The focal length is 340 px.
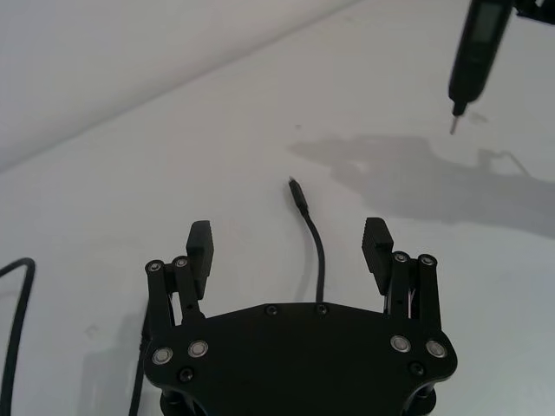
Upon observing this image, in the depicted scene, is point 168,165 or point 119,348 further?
point 168,165

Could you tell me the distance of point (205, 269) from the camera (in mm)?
153

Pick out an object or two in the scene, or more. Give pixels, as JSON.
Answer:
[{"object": "data cable", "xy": [321, 256]}]

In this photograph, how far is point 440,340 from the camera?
99 millimetres

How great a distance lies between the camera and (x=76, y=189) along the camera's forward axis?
1.198ft

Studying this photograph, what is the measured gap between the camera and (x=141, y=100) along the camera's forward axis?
0.453 meters

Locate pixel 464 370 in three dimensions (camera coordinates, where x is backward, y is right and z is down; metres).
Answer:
(-0.207, 0.115, 0.099)

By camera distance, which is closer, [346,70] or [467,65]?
[467,65]

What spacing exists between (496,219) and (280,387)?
0.825 feet

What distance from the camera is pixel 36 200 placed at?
1.191 feet

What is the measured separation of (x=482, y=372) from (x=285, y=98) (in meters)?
0.332

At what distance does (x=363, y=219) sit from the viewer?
0.285m

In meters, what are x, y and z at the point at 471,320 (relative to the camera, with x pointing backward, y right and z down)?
(-0.225, 0.129, 0.074)

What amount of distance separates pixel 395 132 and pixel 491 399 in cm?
23.8

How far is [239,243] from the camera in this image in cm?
29.4

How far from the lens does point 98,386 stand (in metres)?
0.233

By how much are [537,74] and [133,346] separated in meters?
0.485

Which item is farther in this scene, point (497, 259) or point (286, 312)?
point (497, 259)
